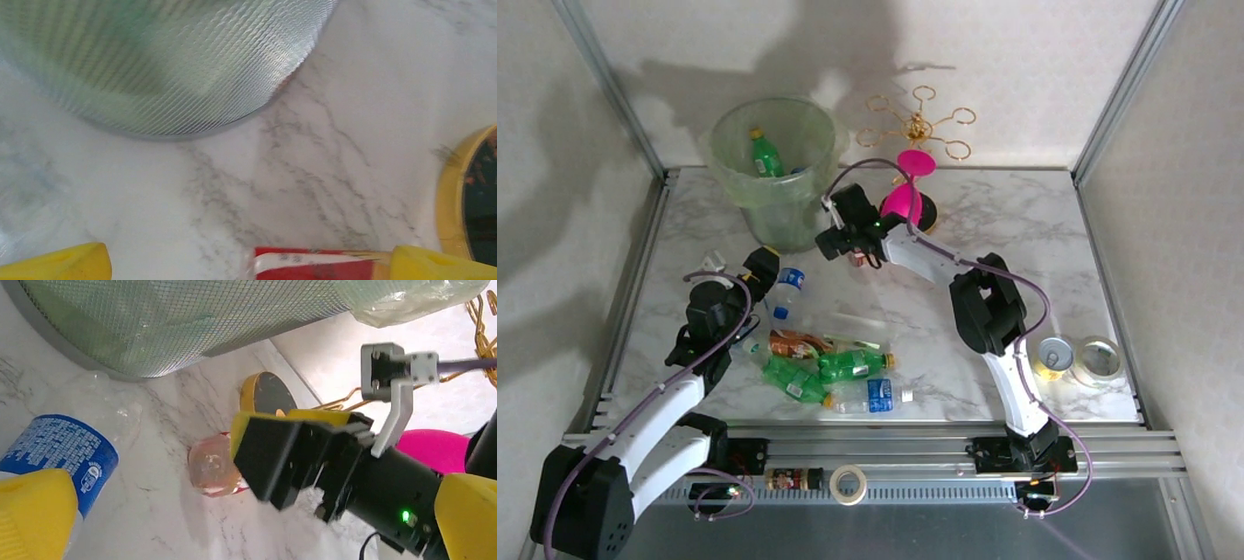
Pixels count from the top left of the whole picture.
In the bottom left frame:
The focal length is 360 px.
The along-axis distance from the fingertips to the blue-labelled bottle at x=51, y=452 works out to 7.6 cm.
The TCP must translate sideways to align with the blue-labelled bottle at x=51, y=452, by 10.9 cm to the left.
